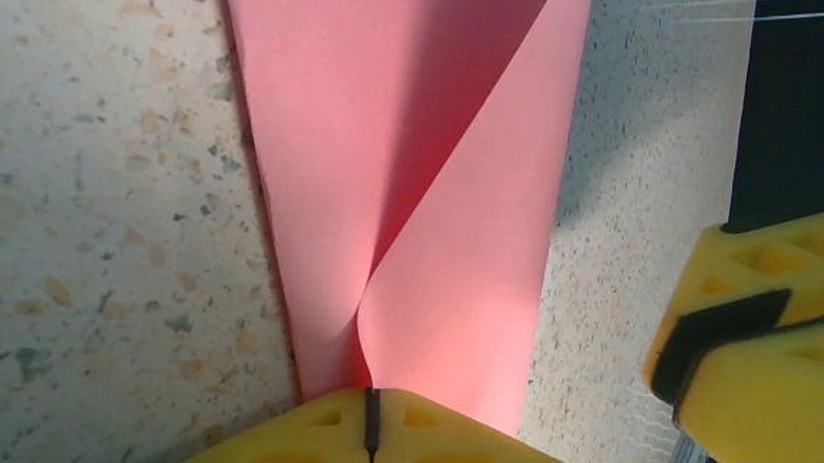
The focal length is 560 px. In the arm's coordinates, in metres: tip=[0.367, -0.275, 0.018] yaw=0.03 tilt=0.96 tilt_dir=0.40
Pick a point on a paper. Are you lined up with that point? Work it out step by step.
Paper: at (412, 50)
Where the gripper would land if lowered vertically: (341, 407)
Error right in the picture ≈ 0.012 m
Error up in the picture ≈ 0.061 m
Picture right, in the arm's axes = (cos(yaw), sin(yaw)) = (cos(0.03), sin(0.03)) = (1.000, 0.030)
Picture up, in the arm's axes = (-sin(yaw), cos(yaw)) = (-0.030, 1.000)
Move = error right × picture right + error up × picture up = 0.012 × (1.000, 0.030) + 0.061 × (-0.030, 1.000) = (0.010, 0.061) m
Target = tip + move = (0.367, -0.275) + (0.010, 0.061) = (0.377, -0.214) m
Distance to move = √(0.010² + 0.061²) = 0.062 m
Lined up (within 0.02 m)? 0.062 ≥ 0.02, so no
